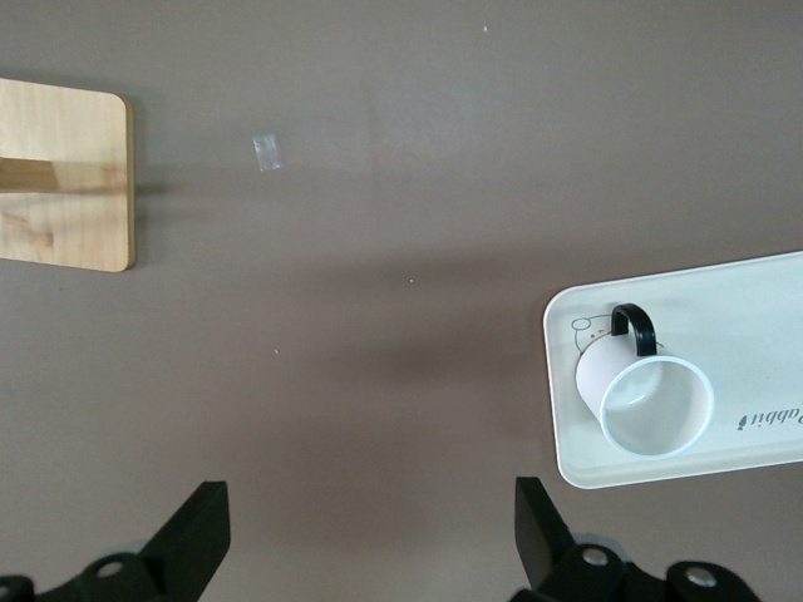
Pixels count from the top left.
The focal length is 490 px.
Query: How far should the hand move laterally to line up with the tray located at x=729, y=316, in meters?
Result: 0.321 to the right
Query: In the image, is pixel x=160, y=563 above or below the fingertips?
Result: Below.
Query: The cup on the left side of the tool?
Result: No.
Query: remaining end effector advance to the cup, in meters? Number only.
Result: 0.306
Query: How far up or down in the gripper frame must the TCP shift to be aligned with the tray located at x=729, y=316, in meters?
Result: 0.026 up
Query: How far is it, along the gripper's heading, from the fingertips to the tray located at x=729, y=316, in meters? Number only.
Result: 0.303
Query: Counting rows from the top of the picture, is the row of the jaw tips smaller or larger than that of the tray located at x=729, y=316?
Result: Larger.
